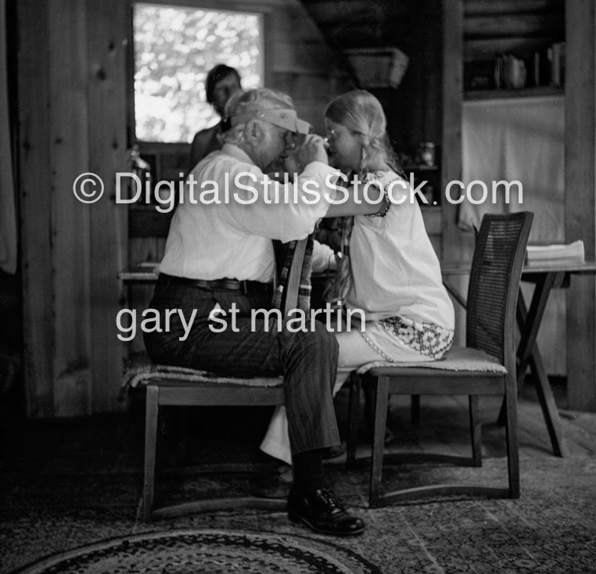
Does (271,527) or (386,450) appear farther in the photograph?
(386,450)

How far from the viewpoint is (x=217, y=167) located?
235cm

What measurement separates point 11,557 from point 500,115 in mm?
3693

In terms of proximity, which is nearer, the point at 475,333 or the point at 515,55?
the point at 475,333

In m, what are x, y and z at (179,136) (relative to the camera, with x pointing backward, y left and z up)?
(-5.75, 0.87, 1.11)

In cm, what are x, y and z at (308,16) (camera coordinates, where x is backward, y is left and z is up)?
(-565, -8, 196)

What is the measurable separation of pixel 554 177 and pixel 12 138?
3018 mm

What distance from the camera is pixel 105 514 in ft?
7.83

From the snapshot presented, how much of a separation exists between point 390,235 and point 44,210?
200 cm

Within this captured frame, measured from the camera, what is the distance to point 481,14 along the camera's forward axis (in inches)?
189

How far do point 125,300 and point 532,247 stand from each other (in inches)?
79.7

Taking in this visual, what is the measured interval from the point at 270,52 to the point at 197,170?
11.7 ft

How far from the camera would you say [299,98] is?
5.73 m

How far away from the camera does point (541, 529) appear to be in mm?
2254

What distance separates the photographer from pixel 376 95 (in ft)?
18.2

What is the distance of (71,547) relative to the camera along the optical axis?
213cm

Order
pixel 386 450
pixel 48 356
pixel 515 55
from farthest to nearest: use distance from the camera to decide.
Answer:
1. pixel 515 55
2. pixel 48 356
3. pixel 386 450

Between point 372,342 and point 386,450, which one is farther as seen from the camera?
point 386,450

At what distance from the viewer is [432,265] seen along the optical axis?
2608 mm

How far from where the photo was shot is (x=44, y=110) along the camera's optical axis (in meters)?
3.77

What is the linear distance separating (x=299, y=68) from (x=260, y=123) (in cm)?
342

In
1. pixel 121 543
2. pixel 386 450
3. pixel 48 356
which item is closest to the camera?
pixel 121 543

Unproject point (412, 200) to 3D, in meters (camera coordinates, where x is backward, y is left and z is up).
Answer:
(-2.58, -0.38, 0.29)
